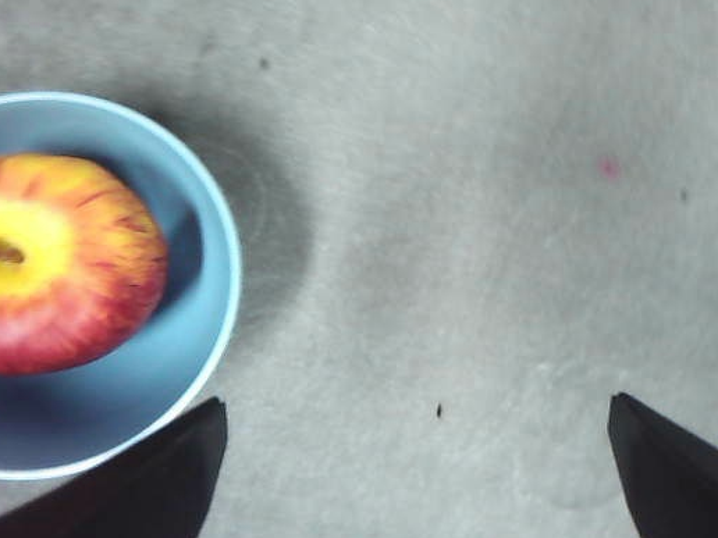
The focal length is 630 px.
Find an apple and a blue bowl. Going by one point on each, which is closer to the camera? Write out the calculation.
Apple: pixel (66, 249), depth: about 18.9 cm
Blue bowl: pixel (43, 426), depth: about 21.0 cm
Comparison: 18.9 < 21.0
Answer: apple
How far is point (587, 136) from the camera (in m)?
0.287
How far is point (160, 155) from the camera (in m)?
0.216
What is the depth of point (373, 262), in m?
0.266
